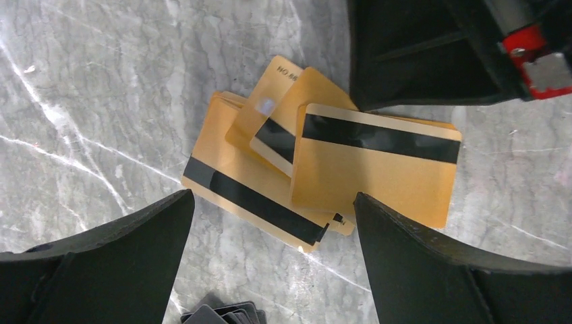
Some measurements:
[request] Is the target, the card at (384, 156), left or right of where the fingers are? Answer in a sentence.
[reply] With the gripper as reference, the card at (384, 156) sits to the right.
